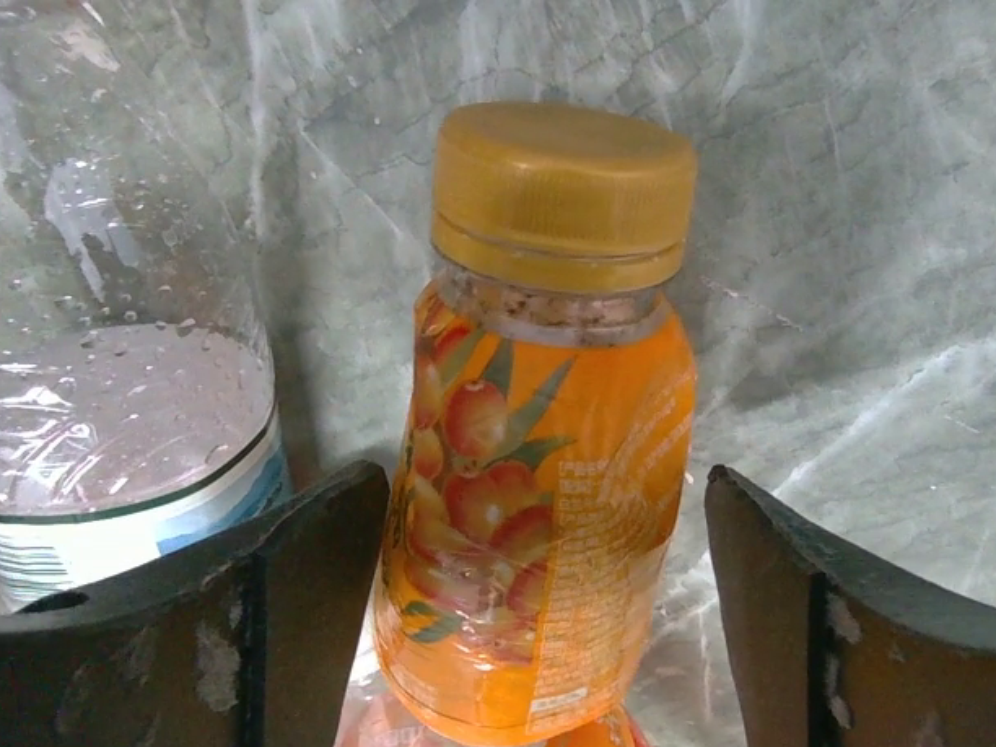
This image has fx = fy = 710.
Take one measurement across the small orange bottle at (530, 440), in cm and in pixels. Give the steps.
Actual size ≈ 4.8 cm
Edge pixels: (405, 429), (689, 455)
Size in pixels = √((689 − 405)² + (455 − 429)²) = 285 px
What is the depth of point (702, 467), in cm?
17.2
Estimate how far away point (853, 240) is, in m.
0.133
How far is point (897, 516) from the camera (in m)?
0.171
